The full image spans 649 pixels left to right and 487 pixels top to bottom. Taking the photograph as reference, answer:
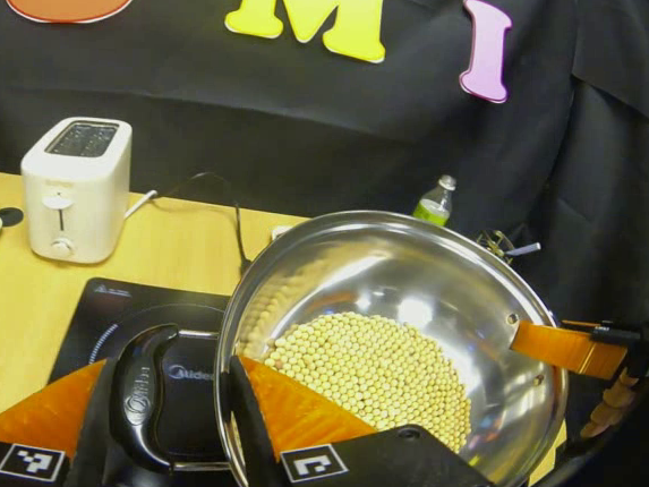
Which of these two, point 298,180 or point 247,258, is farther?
point 298,180

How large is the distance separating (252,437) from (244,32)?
66.8 cm

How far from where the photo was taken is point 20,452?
4.9cm

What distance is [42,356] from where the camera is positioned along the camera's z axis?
255 millimetres

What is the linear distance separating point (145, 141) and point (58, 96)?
0.20 m

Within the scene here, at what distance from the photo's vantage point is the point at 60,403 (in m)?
0.08

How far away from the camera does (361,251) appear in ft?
0.81

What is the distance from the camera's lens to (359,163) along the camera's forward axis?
30.28 inches

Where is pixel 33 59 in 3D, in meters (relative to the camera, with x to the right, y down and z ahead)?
(-0.474, -0.370, 0.397)

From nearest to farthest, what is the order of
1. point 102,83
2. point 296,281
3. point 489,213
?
1. point 296,281
2. point 102,83
3. point 489,213

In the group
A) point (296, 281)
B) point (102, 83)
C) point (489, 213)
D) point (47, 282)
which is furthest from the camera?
point (489, 213)

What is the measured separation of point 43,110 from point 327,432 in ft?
2.30

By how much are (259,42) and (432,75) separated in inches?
15.21

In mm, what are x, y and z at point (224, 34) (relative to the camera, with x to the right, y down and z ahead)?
(-144, -417, 524)

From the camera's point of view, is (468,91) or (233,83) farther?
(468,91)

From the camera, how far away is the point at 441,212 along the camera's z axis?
1.857 feet

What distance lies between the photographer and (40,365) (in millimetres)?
246

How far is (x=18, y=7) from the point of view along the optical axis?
1.055 ft

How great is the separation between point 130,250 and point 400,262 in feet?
1.19

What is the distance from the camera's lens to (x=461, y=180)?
0.89 m

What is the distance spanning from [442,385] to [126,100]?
2.162 ft

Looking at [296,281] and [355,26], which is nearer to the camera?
[296,281]

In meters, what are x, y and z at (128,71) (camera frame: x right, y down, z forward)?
(-0.319, -0.344, 0.496)
